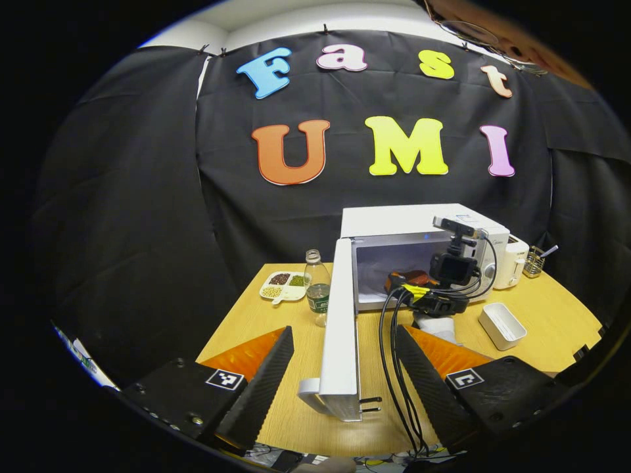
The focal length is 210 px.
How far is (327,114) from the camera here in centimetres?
69.8

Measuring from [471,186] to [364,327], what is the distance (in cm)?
77.8

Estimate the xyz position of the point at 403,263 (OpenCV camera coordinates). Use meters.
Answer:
(0.262, 0.094, 0.586)

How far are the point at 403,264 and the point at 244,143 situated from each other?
30.22 inches

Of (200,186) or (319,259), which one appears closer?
(319,259)

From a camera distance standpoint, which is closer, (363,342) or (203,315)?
(363,342)

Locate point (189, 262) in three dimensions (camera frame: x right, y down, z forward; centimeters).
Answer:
(-50.1, 11.0, 71.6)

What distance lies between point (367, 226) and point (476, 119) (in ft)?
2.774

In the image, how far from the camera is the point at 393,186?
762 millimetres

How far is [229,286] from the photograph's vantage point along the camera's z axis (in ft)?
2.845

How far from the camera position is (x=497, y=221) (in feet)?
2.326

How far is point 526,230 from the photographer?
655 mm

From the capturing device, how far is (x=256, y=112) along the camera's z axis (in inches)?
27.30

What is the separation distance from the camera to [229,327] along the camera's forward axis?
471mm

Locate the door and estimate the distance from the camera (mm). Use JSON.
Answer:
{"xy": [339, 328], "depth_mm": 174}

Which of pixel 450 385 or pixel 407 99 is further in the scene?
pixel 407 99

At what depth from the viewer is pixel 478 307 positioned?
403 millimetres

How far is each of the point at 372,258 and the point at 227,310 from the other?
2.304 ft
